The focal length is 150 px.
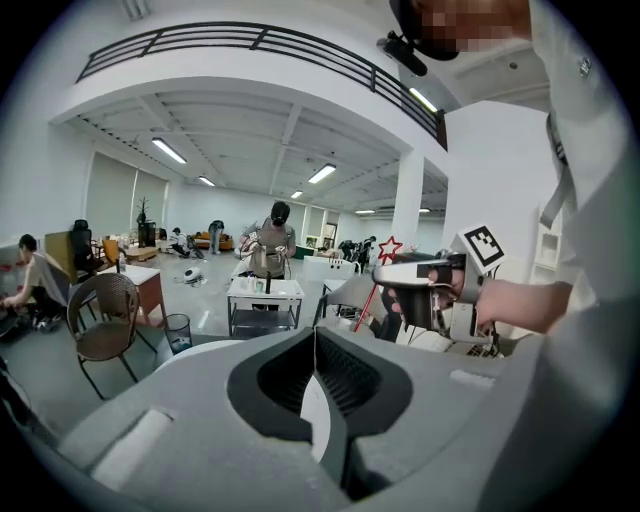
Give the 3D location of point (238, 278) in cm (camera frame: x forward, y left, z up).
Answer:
(147.8, 81.9, -28.8)

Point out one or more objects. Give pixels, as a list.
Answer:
- star (388,250)

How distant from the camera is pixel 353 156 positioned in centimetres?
244.9

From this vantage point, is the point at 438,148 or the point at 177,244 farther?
the point at 177,244

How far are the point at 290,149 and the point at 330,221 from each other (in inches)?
111.86

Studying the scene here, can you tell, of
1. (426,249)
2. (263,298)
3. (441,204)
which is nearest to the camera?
(263,298)

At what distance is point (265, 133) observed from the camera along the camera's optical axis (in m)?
2.005

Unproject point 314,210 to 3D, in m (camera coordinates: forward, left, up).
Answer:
(5.087, 0.051, 1.418)

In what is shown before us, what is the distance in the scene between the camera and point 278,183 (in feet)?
15.358

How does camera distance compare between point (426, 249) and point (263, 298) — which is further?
point (426, 249)

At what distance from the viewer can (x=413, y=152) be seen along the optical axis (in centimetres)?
148.0

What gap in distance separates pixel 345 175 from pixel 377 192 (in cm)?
121.4

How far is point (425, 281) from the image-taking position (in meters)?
0.163

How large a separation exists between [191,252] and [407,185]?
555.5cm

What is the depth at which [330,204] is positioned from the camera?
5.052 m

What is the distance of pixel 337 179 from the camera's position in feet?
12.454

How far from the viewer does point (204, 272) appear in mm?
3083

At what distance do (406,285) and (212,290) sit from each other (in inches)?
122.46
